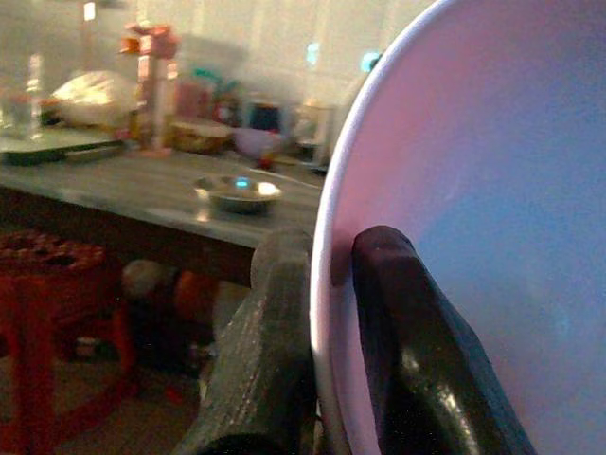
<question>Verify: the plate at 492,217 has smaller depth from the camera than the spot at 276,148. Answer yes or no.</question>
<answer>yes</answer>
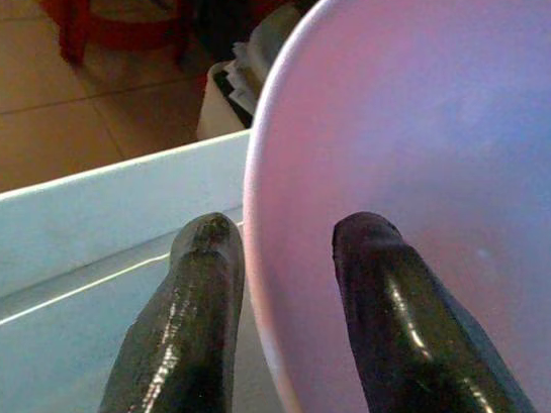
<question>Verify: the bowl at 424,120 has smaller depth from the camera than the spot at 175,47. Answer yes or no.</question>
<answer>yes</answer>
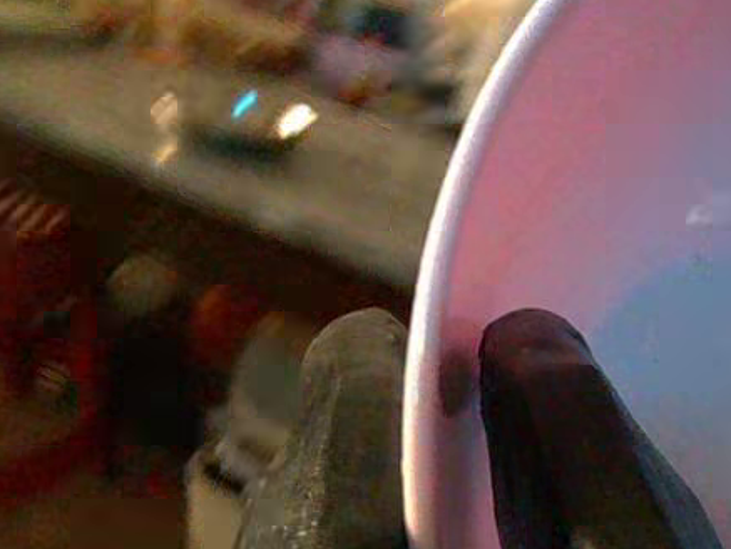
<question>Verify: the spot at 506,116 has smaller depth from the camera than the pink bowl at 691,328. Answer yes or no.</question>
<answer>yes</answer>
